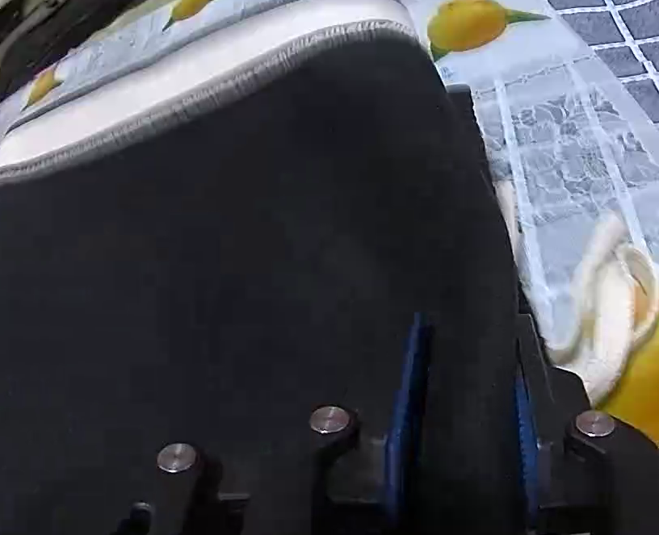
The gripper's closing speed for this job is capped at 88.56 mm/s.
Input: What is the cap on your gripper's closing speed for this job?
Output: My gripper's closing speed is capped at 88.56 mm/s.
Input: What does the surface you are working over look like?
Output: It is covered with a pale blue and white material printed with yellow fruit and a grid pattern.
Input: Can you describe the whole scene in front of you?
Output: A large dark sheet with a grey stitched edge fills most of the view, with a white area showing beyond that edge. My gripper's black and blue jaws are at the bottom. Behind is a pale covering with a yellow fruit print, and a twisted white piece of material lies at the right.
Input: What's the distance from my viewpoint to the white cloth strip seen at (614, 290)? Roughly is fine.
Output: About 15 centimeters from the camera.
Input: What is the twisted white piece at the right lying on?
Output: The patterned covering
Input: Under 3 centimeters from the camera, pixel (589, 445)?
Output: no
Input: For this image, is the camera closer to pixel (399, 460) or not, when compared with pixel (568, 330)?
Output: yes
